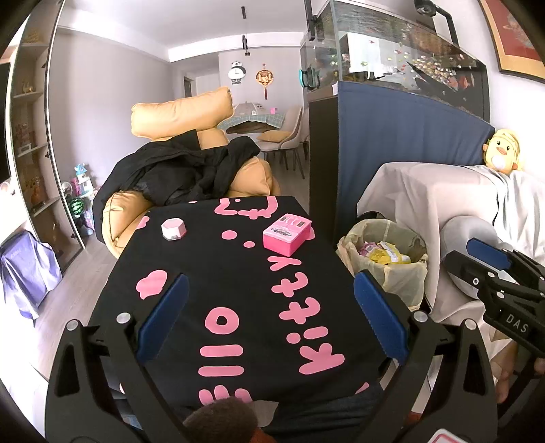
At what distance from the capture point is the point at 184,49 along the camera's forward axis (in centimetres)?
312.8

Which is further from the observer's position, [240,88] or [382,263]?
[240,88]

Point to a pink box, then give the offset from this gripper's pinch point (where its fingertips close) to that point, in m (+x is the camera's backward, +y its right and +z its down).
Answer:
(287, 233), offset (-0.331, 0.038, 0.001)

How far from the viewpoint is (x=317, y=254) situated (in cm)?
47.3

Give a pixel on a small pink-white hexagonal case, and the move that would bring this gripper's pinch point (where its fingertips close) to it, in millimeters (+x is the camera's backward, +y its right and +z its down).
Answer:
(174, 229), offset (-380, -250, -4)

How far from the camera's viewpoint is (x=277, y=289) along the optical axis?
37.8cm

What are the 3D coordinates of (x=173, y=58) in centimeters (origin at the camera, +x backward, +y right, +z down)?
(-320.1, -209.4, -345.8)

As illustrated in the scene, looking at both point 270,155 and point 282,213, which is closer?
point 282,213

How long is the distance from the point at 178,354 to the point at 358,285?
287mm

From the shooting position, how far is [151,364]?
219 mm

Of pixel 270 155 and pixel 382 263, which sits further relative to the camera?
pixel 270 155

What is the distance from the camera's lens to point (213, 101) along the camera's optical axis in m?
1.083

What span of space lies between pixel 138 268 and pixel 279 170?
8.894 feet

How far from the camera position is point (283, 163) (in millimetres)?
3162

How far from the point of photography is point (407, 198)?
50.6 cm

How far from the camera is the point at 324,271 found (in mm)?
419

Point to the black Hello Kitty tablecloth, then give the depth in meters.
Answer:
(211,273), 0.414 meters

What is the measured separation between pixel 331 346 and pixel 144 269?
410 mm

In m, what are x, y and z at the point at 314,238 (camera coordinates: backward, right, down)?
(-0.530, 0.114, 0.053)

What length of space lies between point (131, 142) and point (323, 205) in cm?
303.0

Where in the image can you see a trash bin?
[405,283]
